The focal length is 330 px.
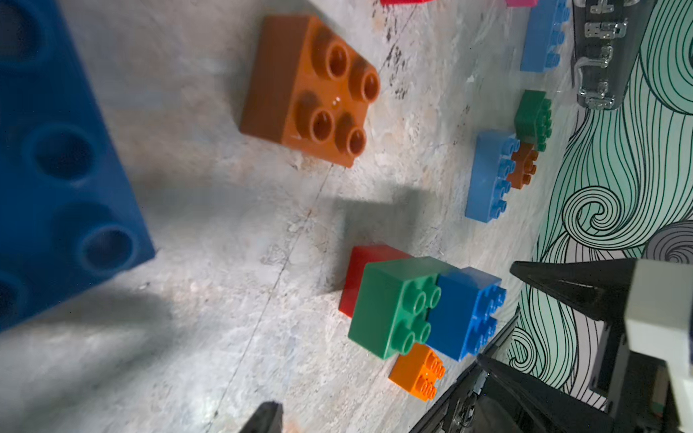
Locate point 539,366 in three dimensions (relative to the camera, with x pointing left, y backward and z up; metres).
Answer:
(-0.436, -0.709, -0.316)

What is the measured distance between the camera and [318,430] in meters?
0.18

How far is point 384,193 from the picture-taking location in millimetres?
173

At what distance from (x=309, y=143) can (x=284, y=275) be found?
0.06 metres

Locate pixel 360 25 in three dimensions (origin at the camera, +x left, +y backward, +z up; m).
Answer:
(-0.006, -0.128, 0.068)

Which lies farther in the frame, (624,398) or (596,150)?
(596,150)

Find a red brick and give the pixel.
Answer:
(358, 275)

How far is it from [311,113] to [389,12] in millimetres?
78

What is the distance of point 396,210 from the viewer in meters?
0.19

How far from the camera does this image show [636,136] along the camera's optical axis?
0.61 metres

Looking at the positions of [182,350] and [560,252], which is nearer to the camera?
[182,350]

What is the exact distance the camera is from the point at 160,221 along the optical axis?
0.307 feet

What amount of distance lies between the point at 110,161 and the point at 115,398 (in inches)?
2.67

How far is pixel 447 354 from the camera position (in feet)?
0.49

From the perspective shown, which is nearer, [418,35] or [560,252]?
[418,35]

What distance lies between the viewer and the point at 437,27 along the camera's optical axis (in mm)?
169

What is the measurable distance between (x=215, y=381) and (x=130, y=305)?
0.143 ft

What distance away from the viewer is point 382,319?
0.13m
